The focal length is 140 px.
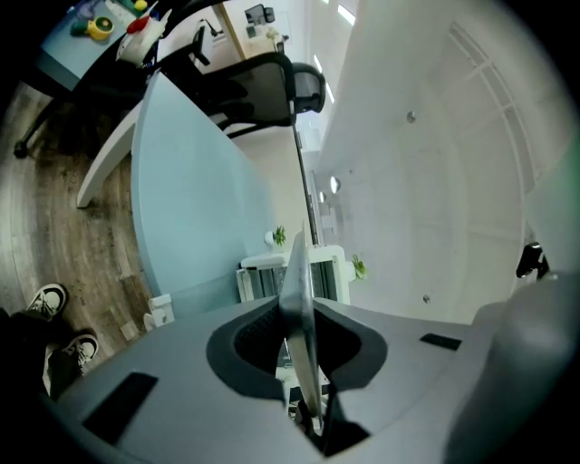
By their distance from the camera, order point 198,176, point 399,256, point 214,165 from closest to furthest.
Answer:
point 198,176 < point 214,165 < point 399,256

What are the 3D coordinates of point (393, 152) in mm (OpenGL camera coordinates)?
(2482, 1884, -2594)

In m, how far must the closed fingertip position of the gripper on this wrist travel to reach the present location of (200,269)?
0.194

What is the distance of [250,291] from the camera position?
314mm

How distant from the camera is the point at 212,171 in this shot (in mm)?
291

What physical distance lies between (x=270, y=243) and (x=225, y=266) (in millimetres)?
355

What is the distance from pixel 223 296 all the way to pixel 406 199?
3757mm

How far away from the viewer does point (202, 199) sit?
0.815 feet

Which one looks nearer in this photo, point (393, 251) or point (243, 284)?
point (243, 284)

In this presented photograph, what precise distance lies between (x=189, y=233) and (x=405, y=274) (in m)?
4.146

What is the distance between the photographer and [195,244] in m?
0.212

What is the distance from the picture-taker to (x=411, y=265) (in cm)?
258.4

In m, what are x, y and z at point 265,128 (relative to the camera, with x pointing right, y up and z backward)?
(-0.184, 0.741, -0.849)

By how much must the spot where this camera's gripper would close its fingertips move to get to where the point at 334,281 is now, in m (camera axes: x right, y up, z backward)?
(0.093, -0.065, -0.187)

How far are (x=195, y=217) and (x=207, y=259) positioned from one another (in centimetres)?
8.3

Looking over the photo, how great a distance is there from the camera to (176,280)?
6.08 inches

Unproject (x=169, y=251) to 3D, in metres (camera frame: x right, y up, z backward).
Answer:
(-0.174, -0.030, -0.155)

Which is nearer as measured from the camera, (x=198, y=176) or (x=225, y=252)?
(x=198, y=176)

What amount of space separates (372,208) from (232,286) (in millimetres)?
4607

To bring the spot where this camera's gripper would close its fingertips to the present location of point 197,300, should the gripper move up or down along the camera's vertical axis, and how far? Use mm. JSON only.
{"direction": "down", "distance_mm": 60}

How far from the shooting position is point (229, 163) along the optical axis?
38.1cm

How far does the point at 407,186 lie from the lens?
248.3cm

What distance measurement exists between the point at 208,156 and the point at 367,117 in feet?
12.506

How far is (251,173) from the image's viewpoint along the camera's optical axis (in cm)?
58.5

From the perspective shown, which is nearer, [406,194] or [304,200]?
[304,200]

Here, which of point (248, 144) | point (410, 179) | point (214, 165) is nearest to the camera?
point (214, 165)

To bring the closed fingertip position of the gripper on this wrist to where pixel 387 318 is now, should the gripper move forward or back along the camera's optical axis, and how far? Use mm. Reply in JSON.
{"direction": "back", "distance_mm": 50}
